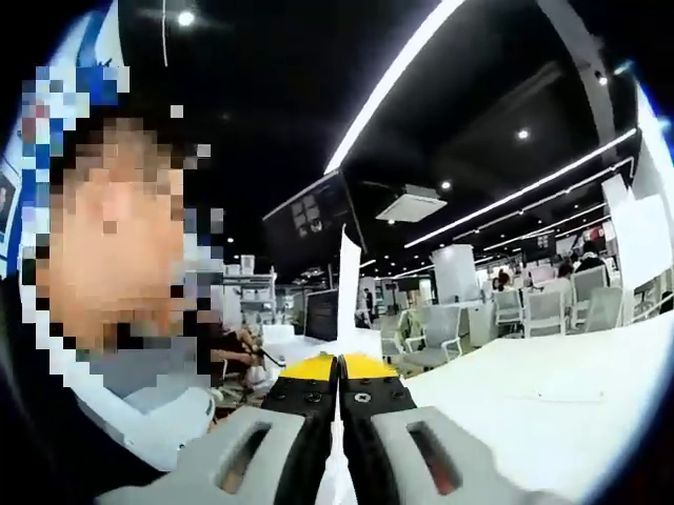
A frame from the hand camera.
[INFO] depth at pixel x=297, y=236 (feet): 3
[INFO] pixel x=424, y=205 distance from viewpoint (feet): 11
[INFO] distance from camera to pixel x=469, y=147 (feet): 8
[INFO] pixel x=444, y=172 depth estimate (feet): 10
